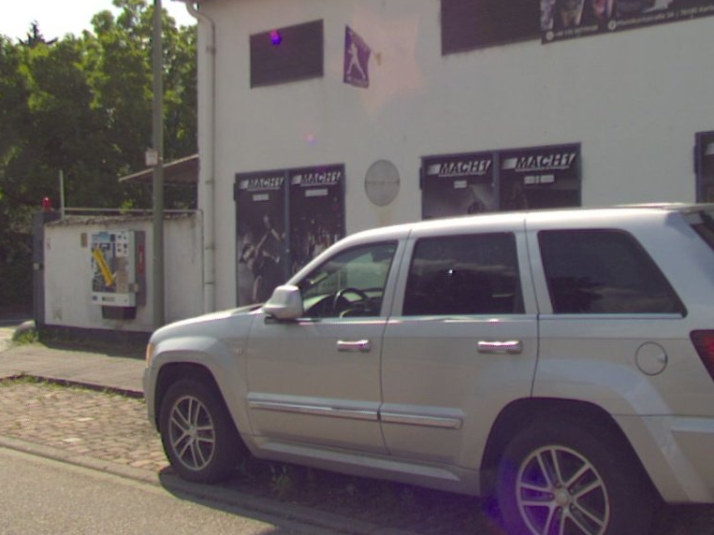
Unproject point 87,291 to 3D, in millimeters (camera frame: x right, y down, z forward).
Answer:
(-4002, 344, 13804)

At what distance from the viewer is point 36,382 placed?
10877 mm

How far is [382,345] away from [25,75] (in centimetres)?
2094

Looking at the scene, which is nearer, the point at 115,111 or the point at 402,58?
the point at 402,58

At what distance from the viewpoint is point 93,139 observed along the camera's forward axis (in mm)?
22559

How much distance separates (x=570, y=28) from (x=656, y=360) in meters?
5.29

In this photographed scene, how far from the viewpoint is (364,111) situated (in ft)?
33.7

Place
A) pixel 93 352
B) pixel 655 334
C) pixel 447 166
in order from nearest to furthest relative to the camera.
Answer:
pixel 655 334 < pixel 447 166 < pixel 93 352

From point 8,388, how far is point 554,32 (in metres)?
7.16

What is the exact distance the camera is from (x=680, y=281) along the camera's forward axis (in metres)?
4.08

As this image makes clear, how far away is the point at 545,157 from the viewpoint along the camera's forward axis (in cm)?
890

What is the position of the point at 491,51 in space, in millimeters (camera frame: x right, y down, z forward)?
(1329, -2070, 9174)

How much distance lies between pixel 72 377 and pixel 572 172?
20.0 feet

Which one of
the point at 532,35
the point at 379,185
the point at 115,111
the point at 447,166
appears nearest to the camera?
the point at 532,35

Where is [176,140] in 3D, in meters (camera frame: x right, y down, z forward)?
(-4.76, -3.26, 24.52)

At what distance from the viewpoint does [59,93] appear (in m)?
23.1

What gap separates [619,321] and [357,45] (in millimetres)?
6266

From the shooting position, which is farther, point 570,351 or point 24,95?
point 24,95

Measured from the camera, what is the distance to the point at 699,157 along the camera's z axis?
26.0 ft

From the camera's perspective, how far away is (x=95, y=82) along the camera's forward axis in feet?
71.2

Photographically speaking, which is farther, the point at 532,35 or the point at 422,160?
the point at 422,160

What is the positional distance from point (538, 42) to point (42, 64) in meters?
17.3

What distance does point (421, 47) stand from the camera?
383 inches
